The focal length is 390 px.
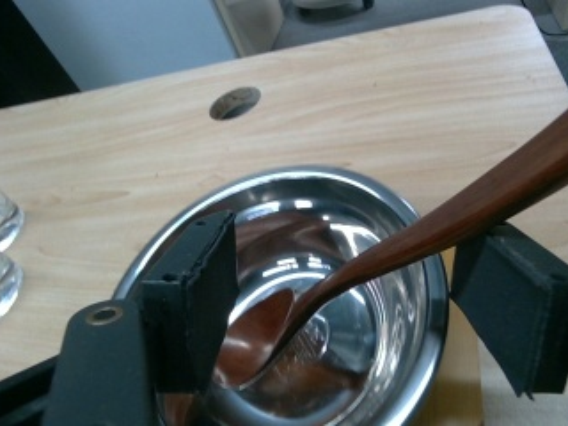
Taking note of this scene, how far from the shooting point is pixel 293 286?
0.612 ft

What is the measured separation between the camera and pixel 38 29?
1544mm

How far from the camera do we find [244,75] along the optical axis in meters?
0.380

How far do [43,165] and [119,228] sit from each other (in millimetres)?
166

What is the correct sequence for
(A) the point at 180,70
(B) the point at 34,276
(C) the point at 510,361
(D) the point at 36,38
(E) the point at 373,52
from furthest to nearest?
(A) the point at 180,70 > (D) the point at 36,38 > (E) the point at 373,52 > (B) the point at 34,276 > (C) the point at 510,361

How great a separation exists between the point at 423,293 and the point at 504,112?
167 mm

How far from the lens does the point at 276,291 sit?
7.36 inches

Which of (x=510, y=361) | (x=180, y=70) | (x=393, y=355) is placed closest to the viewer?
(x=510, y=361)

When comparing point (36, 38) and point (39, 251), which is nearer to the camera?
point (39, 251)

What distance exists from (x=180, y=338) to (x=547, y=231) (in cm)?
17.7

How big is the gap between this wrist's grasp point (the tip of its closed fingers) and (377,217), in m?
0.054

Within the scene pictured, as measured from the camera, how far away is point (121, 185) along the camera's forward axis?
1.056ft

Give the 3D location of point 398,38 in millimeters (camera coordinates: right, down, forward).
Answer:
(101, -155, 333)

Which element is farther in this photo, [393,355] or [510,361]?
[393,355]

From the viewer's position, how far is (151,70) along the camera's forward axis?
1621mm

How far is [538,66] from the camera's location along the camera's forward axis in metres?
0.250

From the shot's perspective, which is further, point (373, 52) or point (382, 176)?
point (373, 52)

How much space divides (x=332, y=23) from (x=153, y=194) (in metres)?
1.701

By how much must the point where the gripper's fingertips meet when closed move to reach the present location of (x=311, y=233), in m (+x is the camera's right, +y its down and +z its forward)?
(-0.004, 0.003, 0.074)

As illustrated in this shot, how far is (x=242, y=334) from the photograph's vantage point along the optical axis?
0.578 ft

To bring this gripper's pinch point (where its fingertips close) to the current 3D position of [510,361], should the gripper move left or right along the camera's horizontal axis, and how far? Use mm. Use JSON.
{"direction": "right", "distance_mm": 27}

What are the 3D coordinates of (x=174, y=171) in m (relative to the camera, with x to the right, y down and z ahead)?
(-0.085, -0.033, 0.310)

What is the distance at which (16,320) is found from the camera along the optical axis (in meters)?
0.257

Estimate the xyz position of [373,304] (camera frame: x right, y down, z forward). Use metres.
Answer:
(0.039, 0.040, 0.166)

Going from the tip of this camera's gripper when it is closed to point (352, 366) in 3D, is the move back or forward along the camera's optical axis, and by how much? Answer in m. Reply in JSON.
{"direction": "forward", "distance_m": 0.048}

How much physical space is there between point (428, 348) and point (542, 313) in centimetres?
5.3

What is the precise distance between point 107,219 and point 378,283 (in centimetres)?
21.9
